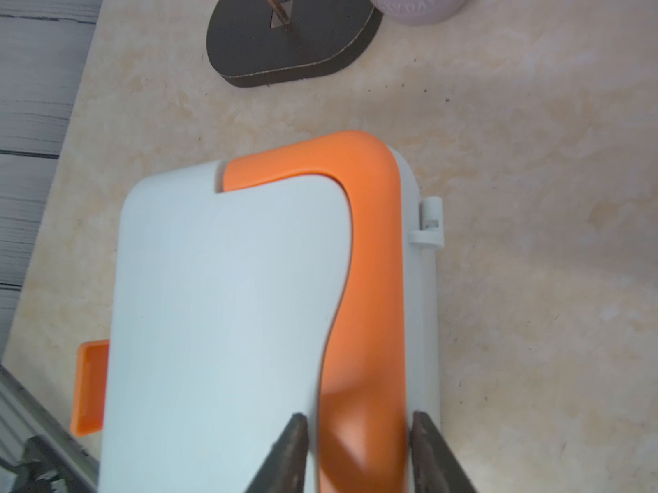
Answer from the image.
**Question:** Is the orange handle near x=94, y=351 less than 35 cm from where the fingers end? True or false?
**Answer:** True.

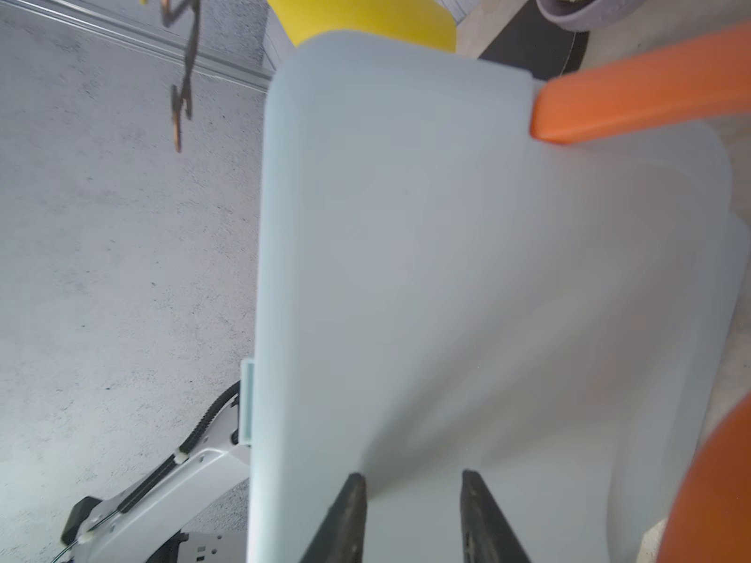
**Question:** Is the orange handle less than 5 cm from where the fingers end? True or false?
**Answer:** False.

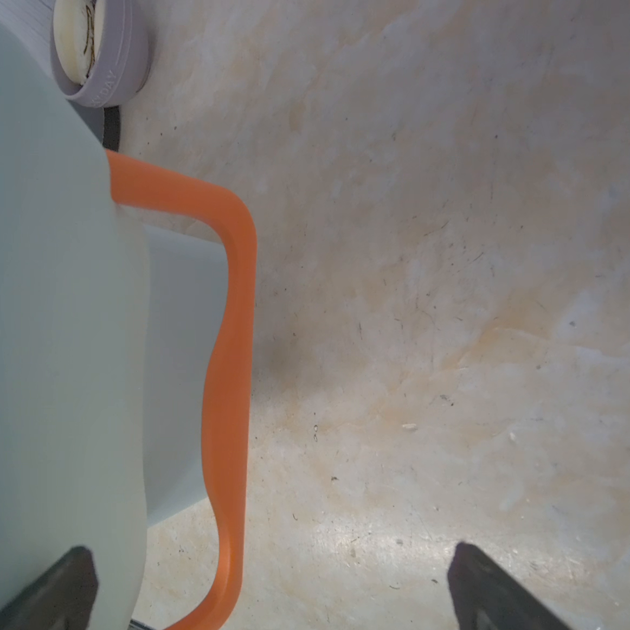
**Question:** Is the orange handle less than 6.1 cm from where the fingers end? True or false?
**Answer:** False.

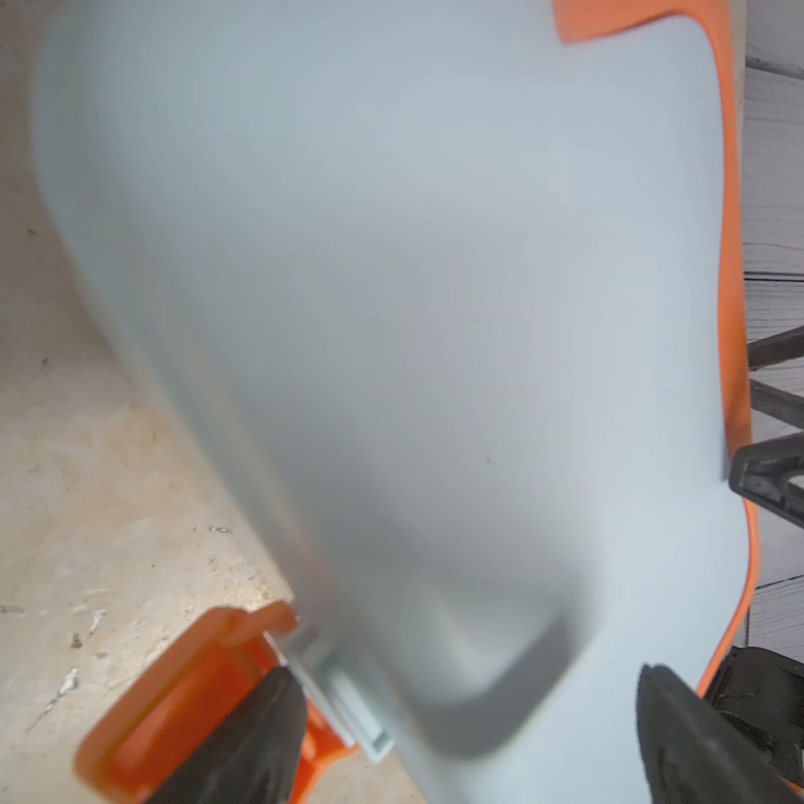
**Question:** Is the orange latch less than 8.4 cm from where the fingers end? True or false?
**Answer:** True.

